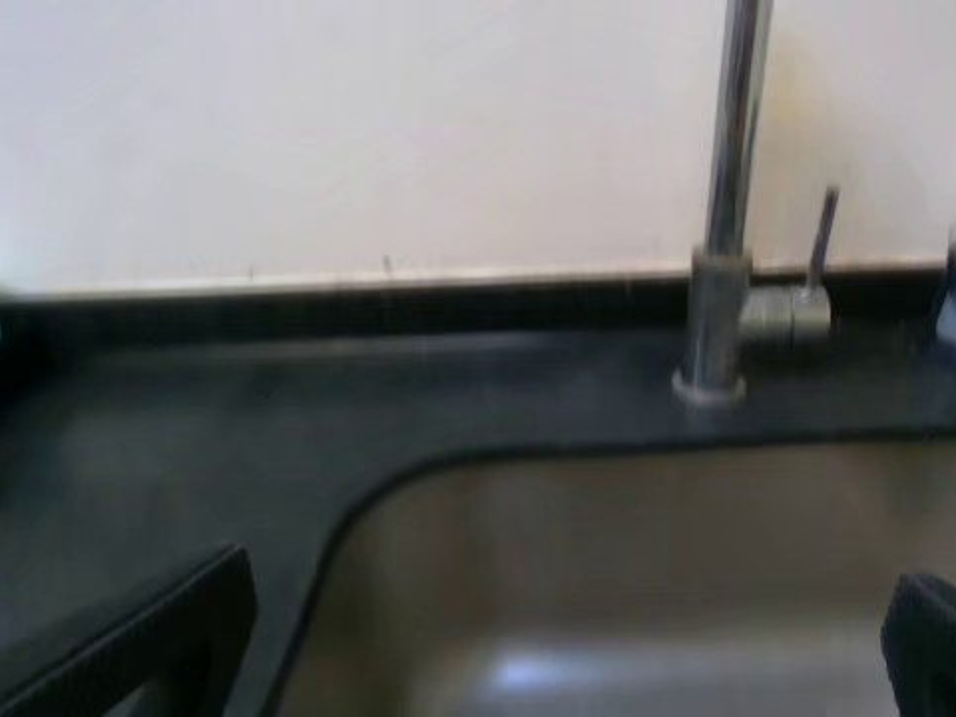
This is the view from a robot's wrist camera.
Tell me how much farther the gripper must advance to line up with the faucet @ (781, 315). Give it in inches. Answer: 13.6 inches.
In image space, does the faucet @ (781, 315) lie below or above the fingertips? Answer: Above.
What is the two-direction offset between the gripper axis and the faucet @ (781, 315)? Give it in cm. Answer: 14.0 centimetres right, then 10.7 centimetres down.
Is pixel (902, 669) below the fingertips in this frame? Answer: Yes.
